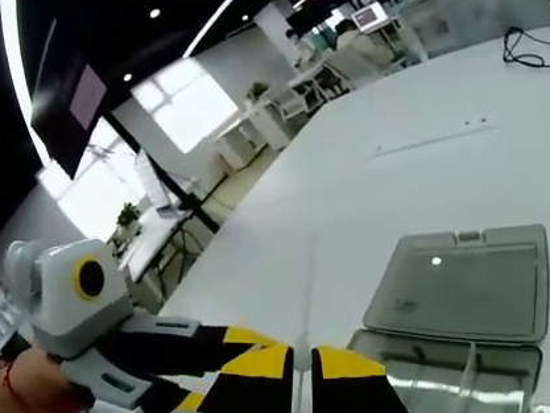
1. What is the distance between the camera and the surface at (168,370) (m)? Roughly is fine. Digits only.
0.17
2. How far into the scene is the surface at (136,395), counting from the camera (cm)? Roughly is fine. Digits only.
10
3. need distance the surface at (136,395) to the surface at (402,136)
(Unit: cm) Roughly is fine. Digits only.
58
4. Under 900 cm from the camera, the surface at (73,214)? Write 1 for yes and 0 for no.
1
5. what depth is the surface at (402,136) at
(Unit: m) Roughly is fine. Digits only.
0.52
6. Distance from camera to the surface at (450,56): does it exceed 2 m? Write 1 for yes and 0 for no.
0
